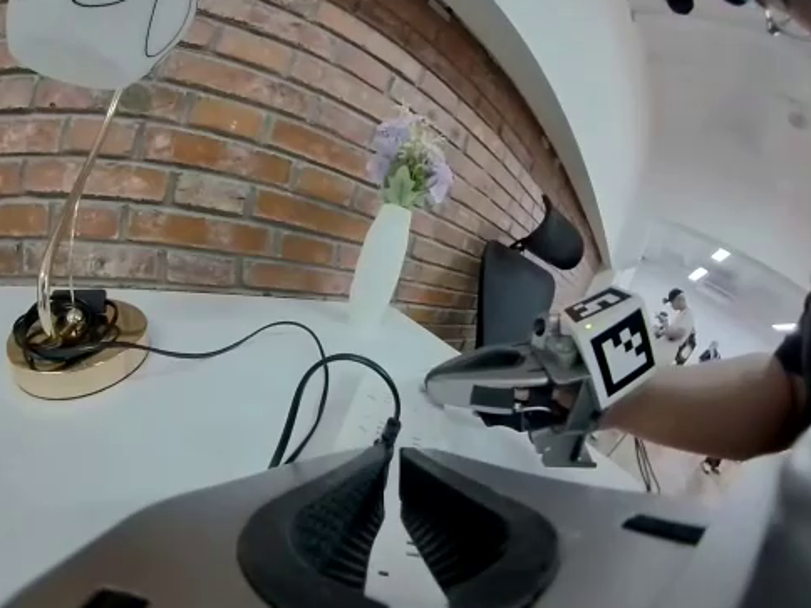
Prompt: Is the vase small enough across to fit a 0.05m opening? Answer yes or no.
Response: No

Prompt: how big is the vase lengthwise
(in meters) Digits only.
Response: 0.205

